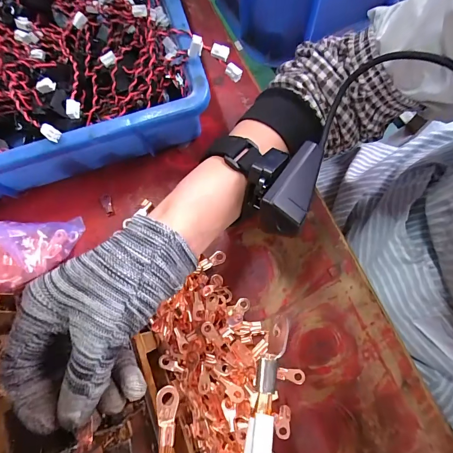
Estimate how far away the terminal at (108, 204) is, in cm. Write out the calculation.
Edges: (105, 194), (110, 216)
Physical size ≈ 2.3 cm
Size in pixels = √((110 - 105)² + (216 - 194)²) = 23 px
Focal length ≈ 310 px
Distance from the camera = focal length · physical size / size in pixels = 310 · 2.3 / 23 = 31.0 cm
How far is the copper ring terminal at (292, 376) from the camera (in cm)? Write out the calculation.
Edges: (276, 374), (305, 378)
Physical size ≈ 2.5 cm
Size in pixels = √((305 - 276)² + (378 - 374)²) = 29 px
Distance from the camera = focal length · physical size / size in pixels = 310 · 2.5 / 29 = 26.7 cm
